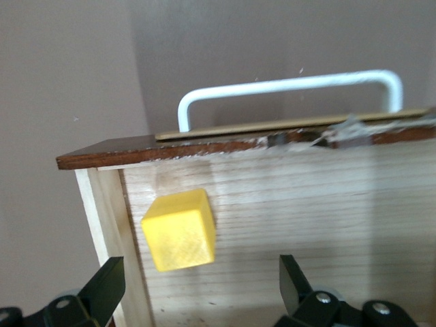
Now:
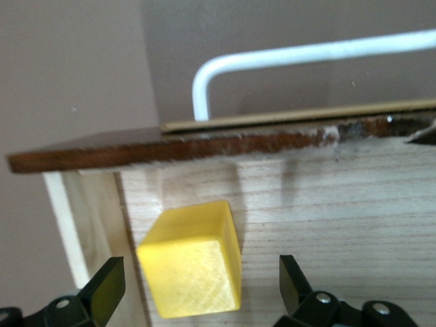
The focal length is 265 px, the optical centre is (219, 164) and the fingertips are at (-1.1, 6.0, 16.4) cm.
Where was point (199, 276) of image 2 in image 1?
[185, 239]
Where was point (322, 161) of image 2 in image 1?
[270, 158]
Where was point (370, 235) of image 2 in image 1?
[307, 211]
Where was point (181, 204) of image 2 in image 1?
[170, 192]
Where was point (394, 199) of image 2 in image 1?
[322, 184]
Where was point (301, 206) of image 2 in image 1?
[257, 191]
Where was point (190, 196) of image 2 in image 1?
[176, 186]
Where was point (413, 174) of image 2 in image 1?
[333, 166]
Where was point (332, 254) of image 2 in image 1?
[281, 226]
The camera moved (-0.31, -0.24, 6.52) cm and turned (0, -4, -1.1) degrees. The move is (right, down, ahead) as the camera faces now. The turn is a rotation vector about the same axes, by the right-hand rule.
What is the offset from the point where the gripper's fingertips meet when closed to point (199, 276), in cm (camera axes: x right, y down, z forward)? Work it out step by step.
Match in image 1: (185, 239)
Lens distortion: small
With the camera's turn undone = (185, 239) rotated by (0, 4, 1.1) degrees = (202, 238)
Shift in y = 238 - 276 = -38 px
Pixels from centre = 238 - 164 = 74 px
Depth = (focal length · move down - pixels from centre · move ahead) / shift = (265 · (-0.24) - 74 · 6.52) / (-38) = (-63.6 - 482.48) / (-38) = -546.08 / (-38) = 14.4 cm
Right of the camera = (x - centre x) · depth / focal length = (199 - 219) · 14.4 / 265 = -1.1 cm
Down from the camera = (y - centre y) · depth / focal length = (276 - 164) · 14.4 / 265 = 6.1 cm
Offset = (right, down, depth) - fingertips = (-1.1, 6.1, 14.4) - (-1.1, 6.0, 16.4) = (0.0, 0.1, -2.0) cm
Is that point where the fingertips would close? yes
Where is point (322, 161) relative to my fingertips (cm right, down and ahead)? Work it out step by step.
Match in image 1: (270, 158)
Lens distortion: small
With the camera's turn undone = (270, 158) rotated by (0, 4, 1.1) degrees = (290, 159)
Shift in x = 290 - 322 = -32 px
Pixels from centre = 290 - 219 = 71 px
Depth = (focal length · move right - pixels from centre · move ahead) / shift = (265 · (-0.31) - 71 · 6.52) / (-32) = (-82.15 - 462.92) / (-32) = -545.07 / (-32) = 17.0 cm
Right of the camera = (x - centre x) · depth / focal length = (322 - 219) · 17.0 / 265 = 6.6 cm
Down from the camera = (y - centre y) · depth / focal length = (161 - 164) · 17.0 / 265 = -0.2 cm
Offset = (right, down, depth) - fingertips = (6.6, -0.2, 17.0) - (-1.1, 6.0, 16.4) = (7.7, -6.2, 0.6) cm
Is that point where the fingertips would close? no
